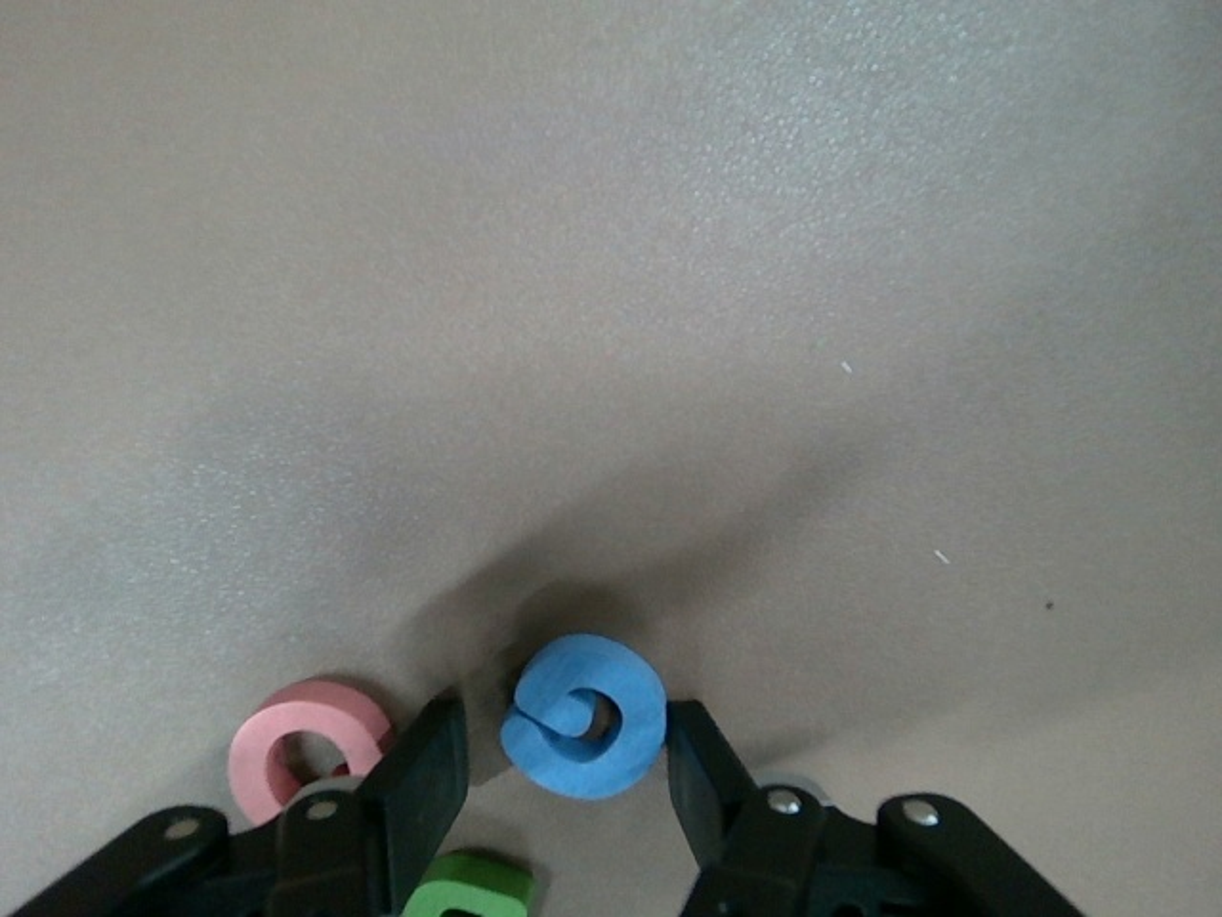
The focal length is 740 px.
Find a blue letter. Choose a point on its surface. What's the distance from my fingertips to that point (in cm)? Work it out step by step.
Where the fingertips would meet: pixel (566, 730), depth ≈ 16.4 cm
Blue letter: pixel (587, 719), depth ≈ 14.5 cm
Ahead = object depth − fingertip depth = 14.5 − 16.4 = -1.9 cm
Right of the fingertips ≈ 0.5 cm
Down from the fingertips ≈ -0.9 cm
Distance = √(ahead² + right² + down²) = √((-1.9)² + 0.5² + (-0.9)²) = 2.2 cm
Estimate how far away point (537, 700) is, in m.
0.144
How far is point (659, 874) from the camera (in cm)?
15.9
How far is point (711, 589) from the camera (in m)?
0.147
